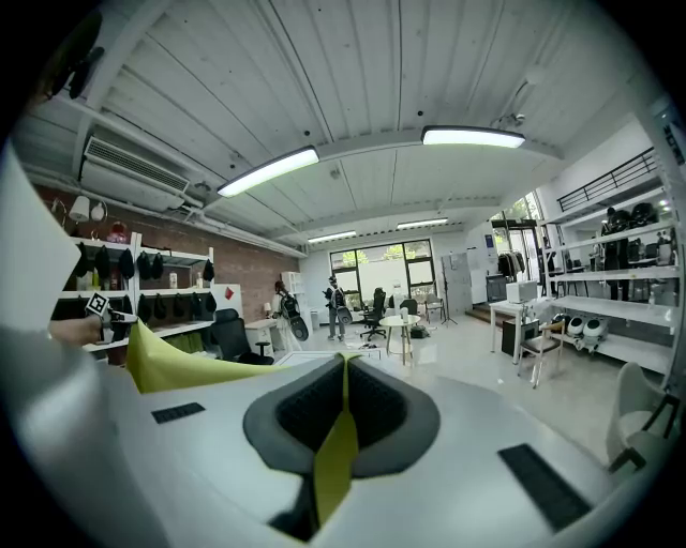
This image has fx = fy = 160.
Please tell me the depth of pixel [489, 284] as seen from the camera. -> 565 centimetres
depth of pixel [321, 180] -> 304 centimetres
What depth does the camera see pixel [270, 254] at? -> 591 centimetres
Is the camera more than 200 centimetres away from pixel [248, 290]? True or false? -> true
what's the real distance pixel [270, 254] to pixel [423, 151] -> 563 centimetres
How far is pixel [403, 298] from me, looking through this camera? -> 638 centimetres
